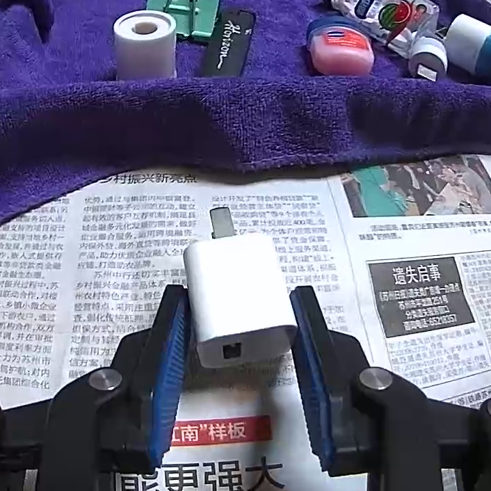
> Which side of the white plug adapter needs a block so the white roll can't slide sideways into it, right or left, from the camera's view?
Left.
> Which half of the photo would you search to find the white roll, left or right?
Left.
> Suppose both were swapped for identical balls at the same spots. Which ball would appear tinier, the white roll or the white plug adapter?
The white roll.
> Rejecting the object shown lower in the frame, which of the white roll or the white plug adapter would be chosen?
The white roll.
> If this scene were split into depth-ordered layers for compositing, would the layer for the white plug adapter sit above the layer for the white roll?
Yes.
